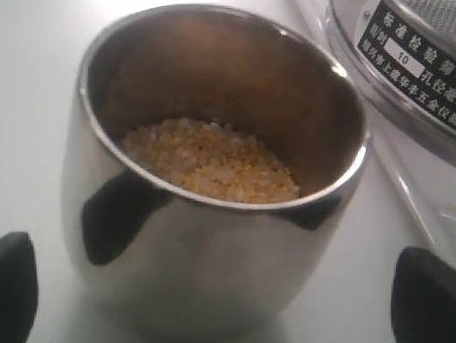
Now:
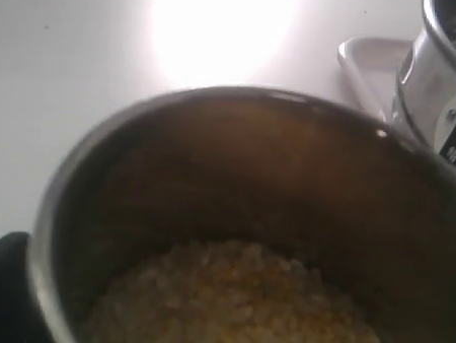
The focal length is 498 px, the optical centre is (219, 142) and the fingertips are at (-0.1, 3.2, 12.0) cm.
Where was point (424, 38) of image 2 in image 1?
out of view
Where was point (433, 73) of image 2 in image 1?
out of view
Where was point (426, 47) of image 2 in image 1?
out of view
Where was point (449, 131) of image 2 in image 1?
[364, 28]
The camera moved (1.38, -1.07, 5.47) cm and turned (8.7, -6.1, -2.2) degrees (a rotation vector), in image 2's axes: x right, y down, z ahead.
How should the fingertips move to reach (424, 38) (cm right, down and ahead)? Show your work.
In image 1: out of view, so can't triangulate
Depth by eye ≈ 19.3 cm
Right of the camera = (x − centre x) × depth ÷ focal length = (424 − 219) × 19.3 ÷ 498 = 7.9 cm
Down from the camera = (y − centre y) × depth ÷ focal length = (38 − 142) × 19.3 ÷ 498 = -4.0 cm
From the fingertips = (right, down, depth) − fingertips = (7.9, -4.0, 19.3) − (-0.1, 3.2, 12.0) = (8.0, -7.2, 7.3) cm
Between the fingers? no
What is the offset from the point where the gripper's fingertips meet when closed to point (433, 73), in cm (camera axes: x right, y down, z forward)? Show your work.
In image 1: out of view, so can't triangulate
Depth by eye ≈ 18.0 cm
Right of the camera = (x − centre x) × depth ÷ focal length = (433 − 219) × 18.0 ÷ 498 = 7.7 cm
Down from the camera = (y − centre y) × depth ÷ focal length = (73 − 142) × 18.0 ÷ 498 = -2.5 cm
From the fingertips = (right, down, depth) − fingertips = (7.7, -2.5, 18.0) − (-0.1, 3.2, 12.0) = (7.8, -5.7, 6.0) cm
Between the fingers? no
